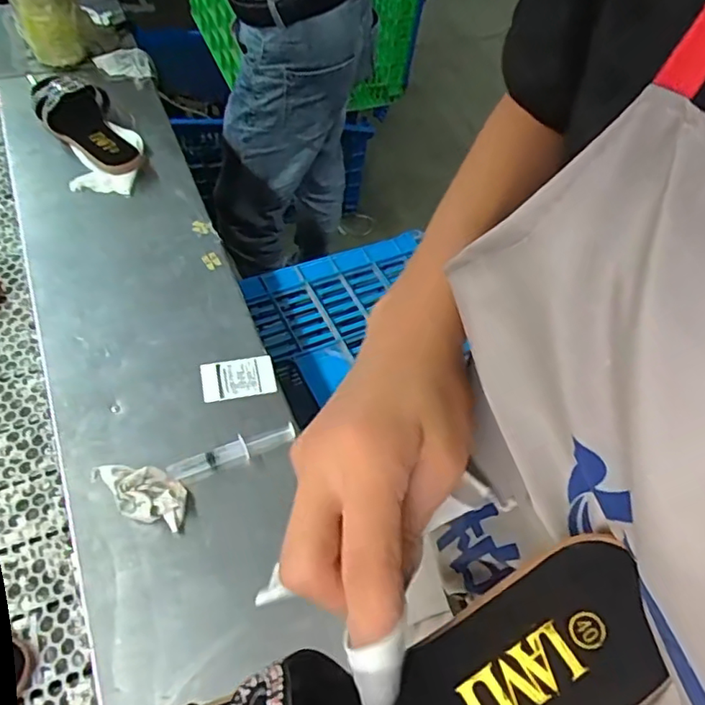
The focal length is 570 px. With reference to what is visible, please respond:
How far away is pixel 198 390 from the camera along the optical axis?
2.118 ft

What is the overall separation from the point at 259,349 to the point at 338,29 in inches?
24.87

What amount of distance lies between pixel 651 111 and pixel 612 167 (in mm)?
16

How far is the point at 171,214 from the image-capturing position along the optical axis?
0.812m

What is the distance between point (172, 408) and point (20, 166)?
467mm

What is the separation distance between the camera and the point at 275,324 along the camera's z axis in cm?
84.0

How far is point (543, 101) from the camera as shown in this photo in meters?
0.309

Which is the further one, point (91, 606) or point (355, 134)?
point (355, 134)

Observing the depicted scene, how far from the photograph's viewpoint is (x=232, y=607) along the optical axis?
51.7 centimetres

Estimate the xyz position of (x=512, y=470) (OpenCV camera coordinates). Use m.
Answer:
(0.077, 0.057, 0.276)

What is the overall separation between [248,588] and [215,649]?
0.056m

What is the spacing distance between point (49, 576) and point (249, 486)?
200 millimetres

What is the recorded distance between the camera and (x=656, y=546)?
0.173 meters

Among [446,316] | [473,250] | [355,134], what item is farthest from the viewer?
[355,134]

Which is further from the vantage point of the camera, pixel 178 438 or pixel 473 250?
pixel 178 438

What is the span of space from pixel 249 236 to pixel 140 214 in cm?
53.4

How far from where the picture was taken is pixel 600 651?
0.692ft

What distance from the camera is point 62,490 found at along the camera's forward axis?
0.584 m

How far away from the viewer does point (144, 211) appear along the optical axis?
823 mm

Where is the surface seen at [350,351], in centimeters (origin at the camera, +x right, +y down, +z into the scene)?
(-0.3, -0.2, 82.5)

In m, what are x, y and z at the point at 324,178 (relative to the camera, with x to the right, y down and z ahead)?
(-0.070, -0.430, 1.420)

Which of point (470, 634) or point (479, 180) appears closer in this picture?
point (470, 634)

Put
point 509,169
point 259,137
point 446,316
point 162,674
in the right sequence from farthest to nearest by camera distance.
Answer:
point 259,137 > point 162,674 > point 509,169 > point 446,316
